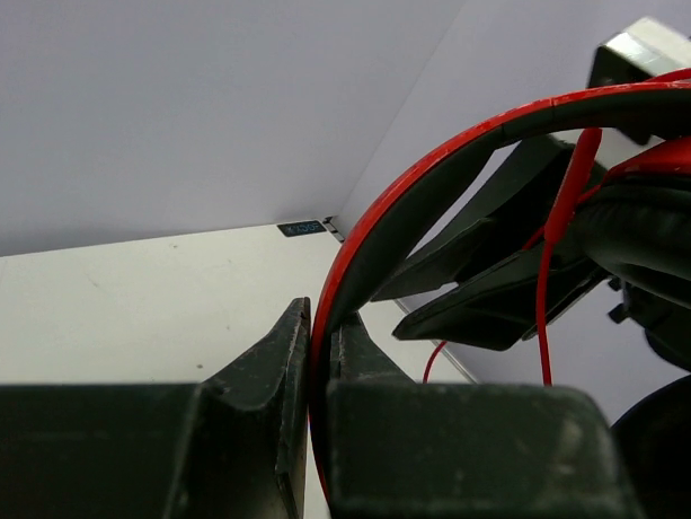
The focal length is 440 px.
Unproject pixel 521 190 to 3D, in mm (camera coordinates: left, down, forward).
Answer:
(-88, -35, 223)

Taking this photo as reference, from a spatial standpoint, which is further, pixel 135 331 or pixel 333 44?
pixel 333 44

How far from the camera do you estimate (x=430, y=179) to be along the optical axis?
0.119 metres

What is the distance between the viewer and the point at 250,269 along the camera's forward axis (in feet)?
2.244

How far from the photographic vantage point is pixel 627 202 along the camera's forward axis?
5.03 inches

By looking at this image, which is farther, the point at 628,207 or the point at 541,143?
the point at 541,143

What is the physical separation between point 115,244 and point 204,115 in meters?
0.211

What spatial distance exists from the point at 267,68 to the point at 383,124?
307 millimetres

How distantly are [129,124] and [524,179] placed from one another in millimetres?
450

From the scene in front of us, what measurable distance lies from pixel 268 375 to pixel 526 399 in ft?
0.195

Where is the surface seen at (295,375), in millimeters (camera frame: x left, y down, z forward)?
(10, 23, 87)

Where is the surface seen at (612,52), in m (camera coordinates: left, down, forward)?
(-0.119, -0.092, 0.197)

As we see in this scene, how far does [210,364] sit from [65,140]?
0.293 meters

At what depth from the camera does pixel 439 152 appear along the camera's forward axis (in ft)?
0.398

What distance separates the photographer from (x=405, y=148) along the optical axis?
2.706ft

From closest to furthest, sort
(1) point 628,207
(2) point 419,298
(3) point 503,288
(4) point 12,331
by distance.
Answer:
(1) point 628,207
(3) point 503,288
(4) point 12,331
(2) point 419,298

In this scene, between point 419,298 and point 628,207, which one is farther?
point 419,298

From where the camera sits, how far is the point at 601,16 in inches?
23.89

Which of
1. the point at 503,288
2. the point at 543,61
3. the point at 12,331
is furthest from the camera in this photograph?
the point at 543,61

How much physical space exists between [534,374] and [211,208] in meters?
0.585

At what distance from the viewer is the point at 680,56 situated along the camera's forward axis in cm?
18.4

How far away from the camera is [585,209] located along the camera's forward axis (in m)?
0.142

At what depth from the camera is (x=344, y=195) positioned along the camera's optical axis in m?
0.905
